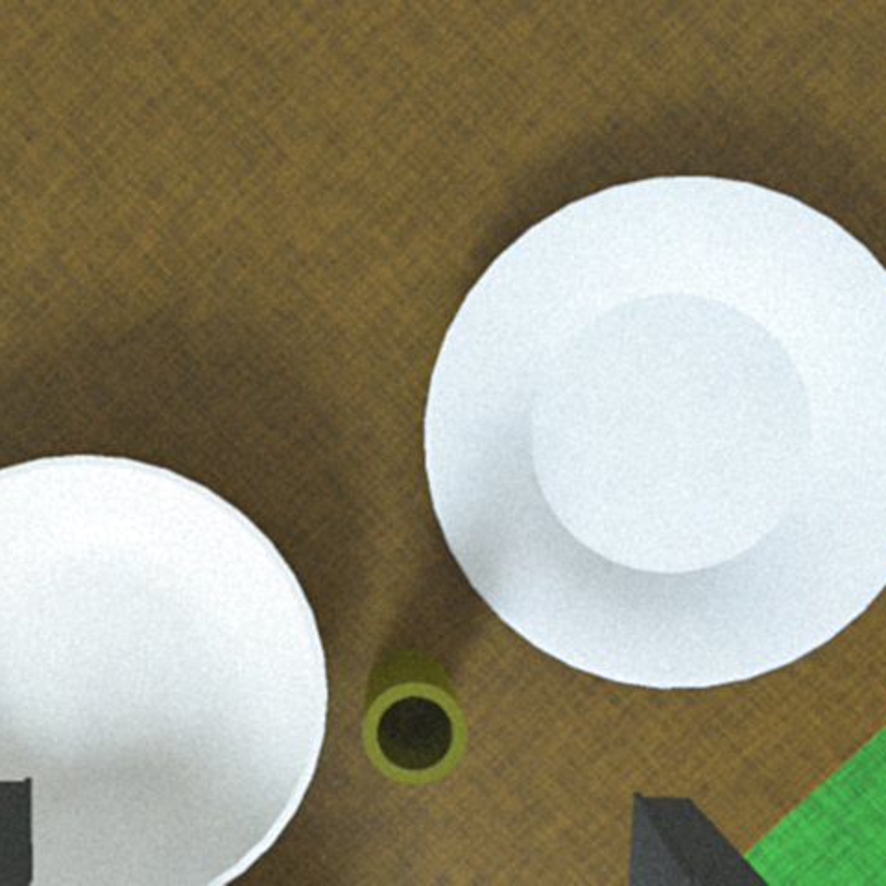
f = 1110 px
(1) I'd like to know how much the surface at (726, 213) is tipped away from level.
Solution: 15 deg
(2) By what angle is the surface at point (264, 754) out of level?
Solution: 41 deg
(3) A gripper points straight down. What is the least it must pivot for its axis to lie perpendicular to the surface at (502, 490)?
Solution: 20 deg
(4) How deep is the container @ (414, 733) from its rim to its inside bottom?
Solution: 3.7 cm
